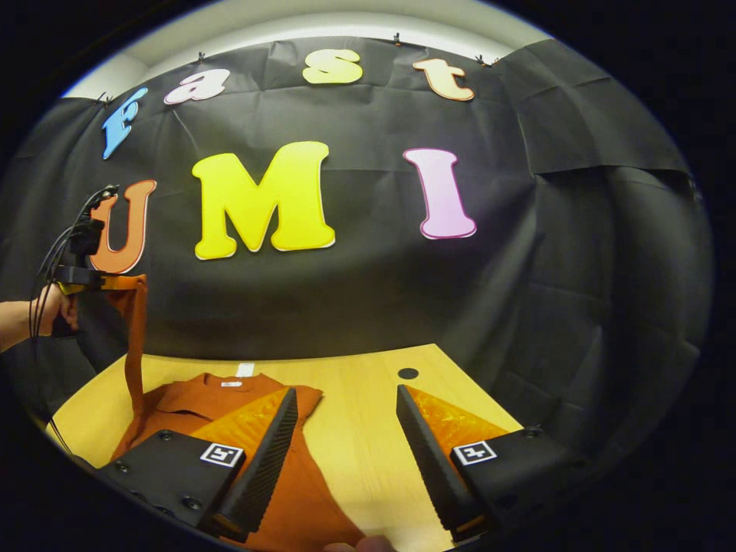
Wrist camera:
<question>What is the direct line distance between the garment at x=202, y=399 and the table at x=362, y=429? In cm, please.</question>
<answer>38.5 centimetres</answer>
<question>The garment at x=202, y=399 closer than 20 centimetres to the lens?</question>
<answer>nope</answer>
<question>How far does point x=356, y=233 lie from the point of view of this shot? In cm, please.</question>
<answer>59.9 centimetres</answer>
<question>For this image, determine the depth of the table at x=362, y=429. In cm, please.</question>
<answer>38.3 centimetres</answer>
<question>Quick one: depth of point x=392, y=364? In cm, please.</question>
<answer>64.2 centimetres</answer>
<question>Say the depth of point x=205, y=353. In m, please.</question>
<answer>0.613 metres</answer>
